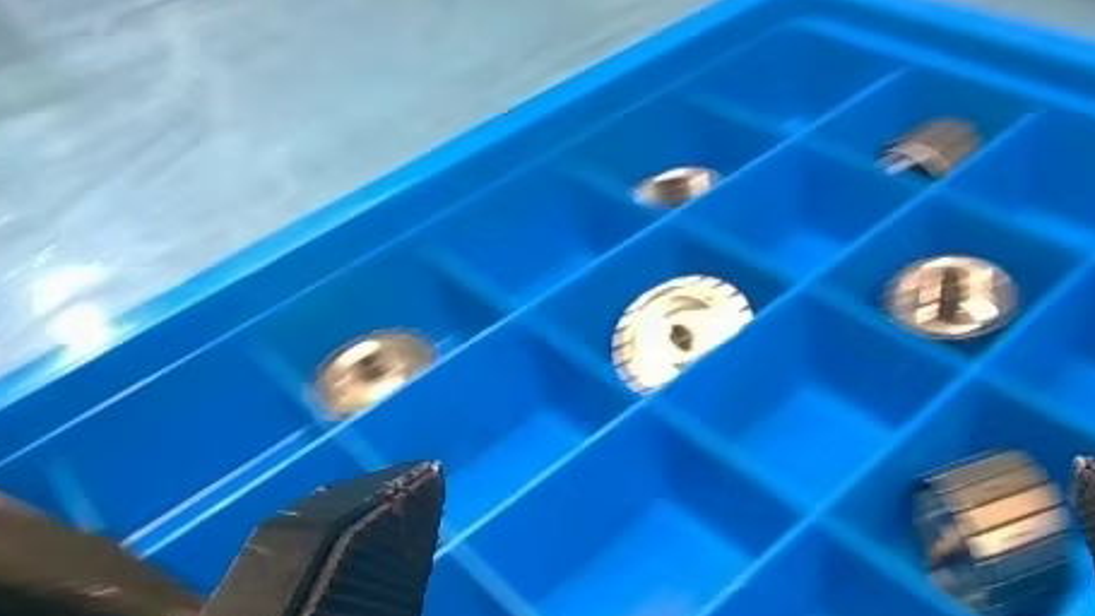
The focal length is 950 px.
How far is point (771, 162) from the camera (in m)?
0.289
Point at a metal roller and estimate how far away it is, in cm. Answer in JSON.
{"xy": [990, 516], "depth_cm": 18.9}
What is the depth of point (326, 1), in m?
0.554
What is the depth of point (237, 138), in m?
0.452
